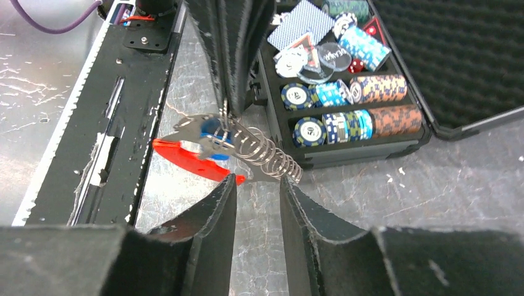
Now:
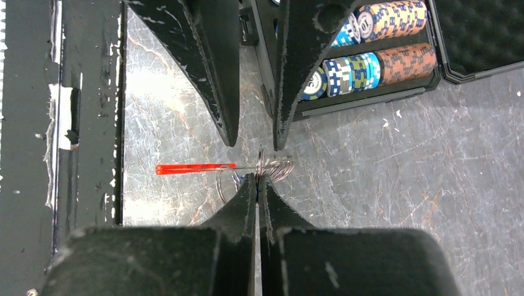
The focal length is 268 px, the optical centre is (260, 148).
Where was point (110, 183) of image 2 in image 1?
[125, 218]
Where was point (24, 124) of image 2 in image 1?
[69, 161]
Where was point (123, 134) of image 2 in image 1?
[146, 175]
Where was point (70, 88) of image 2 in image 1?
[112, 137]
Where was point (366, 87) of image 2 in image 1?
[361, 136]
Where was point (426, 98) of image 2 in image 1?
[426, 158]
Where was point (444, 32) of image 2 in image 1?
[426, 99]
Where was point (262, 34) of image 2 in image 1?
[270, 95]
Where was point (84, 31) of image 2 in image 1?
[134, 98]
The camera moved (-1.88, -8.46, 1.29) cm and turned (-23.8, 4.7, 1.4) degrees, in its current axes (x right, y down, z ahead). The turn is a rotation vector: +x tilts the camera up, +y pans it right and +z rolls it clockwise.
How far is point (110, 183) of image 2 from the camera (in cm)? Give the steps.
Same point in image 1: (125, 218)
Lens distortion: small
Corrected for the turn = (125, 218) rotated by (23.8, -4.7, -1.4) degrees = (100, 109)
Parallax in y = 109 − 183 = -74 px
Pixels from centre = 109 − 148 = -39 px
Depth = (focal length × move down − pixels from centre × move ahead) ÷ parallax = (268 × (-8.46) − (-39) × 1.29) ÷ (-74) = (-2267.28 − (-50.31)) ÷ (-74) = -2216.97 ÷ (-74) = 30.0 cm
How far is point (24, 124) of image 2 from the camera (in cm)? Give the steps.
Same point in image 1: (69, 161)
Lens distortion: small
Corrected for the turn = (69, 161) rotated by (23.8, -4.7, -1.4) degrees = (18, 48)
Parallax in y = 48 − 124 = -76 px
Pixels from centre = 48 − 148 = -100 px
Depth = (focal length × move down − pixels from centre × move ahead) ÷ parallax = (268 × (-8.46) − (-100) × 1.29) ÷ (-76) = (-2267.28 − (-129)) ÷ (-76) = -2138.28 ÷ (-76) = 28.1 cm
